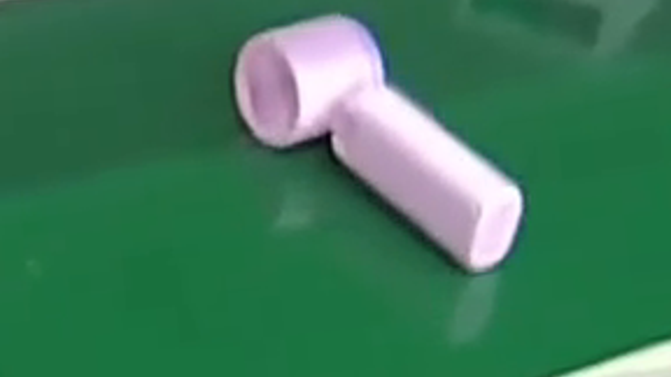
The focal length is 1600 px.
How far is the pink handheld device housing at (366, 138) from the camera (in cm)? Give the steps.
Edge pixels: (240, 47), (522, 221)
True size ≈ 15.8 cm
Apparent size = √((522 - 240)² + (221 - 47)²) = 331 px
Distance = focal length · true size / apparent size = 1600 · 15.8 / 331 = 76.4 cm
